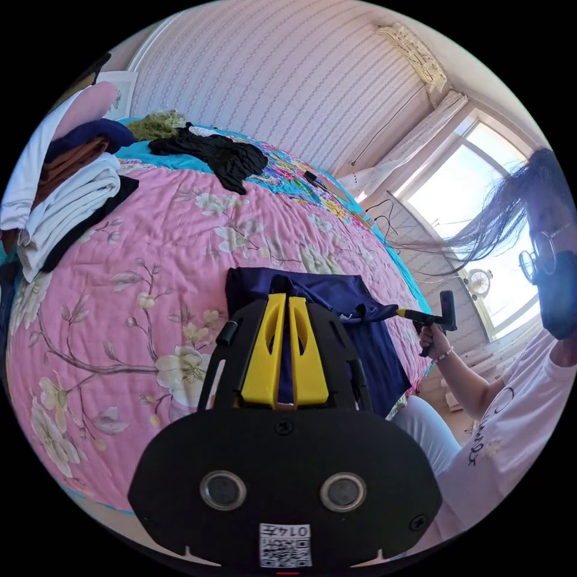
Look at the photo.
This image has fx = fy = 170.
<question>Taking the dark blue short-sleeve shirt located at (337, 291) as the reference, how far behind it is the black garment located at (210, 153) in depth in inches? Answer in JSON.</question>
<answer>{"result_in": 3.7}</answer>
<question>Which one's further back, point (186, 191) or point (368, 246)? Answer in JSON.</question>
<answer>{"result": "point (368, 246)"}</answer>
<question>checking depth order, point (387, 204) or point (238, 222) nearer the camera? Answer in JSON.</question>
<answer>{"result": "point (238, 222)"}</answer>
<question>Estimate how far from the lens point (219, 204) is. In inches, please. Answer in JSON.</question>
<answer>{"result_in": 16.8}</answer>
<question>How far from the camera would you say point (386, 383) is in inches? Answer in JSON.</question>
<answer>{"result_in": 15.2}</answer>
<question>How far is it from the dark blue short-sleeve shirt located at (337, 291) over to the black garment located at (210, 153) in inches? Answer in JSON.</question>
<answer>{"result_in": 33.0}</answer>
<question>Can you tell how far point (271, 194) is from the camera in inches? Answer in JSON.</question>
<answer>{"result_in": 24.7}</answer>
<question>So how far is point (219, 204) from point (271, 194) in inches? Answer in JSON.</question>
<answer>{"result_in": 11.1}</answer>
